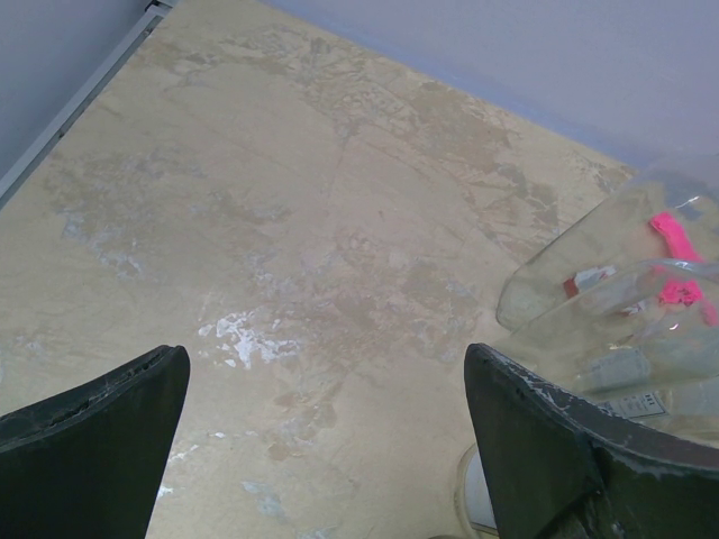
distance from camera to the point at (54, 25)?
about 41.8 centimeters
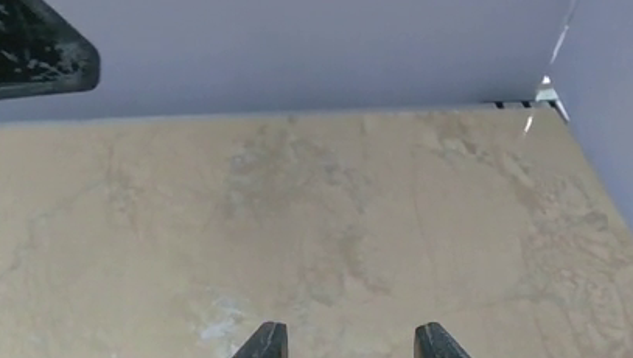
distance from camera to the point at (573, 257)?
about 52.4 centimeters
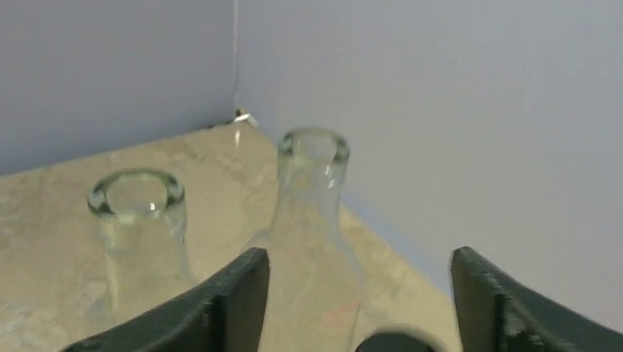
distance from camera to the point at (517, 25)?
about 35.1 centimeters
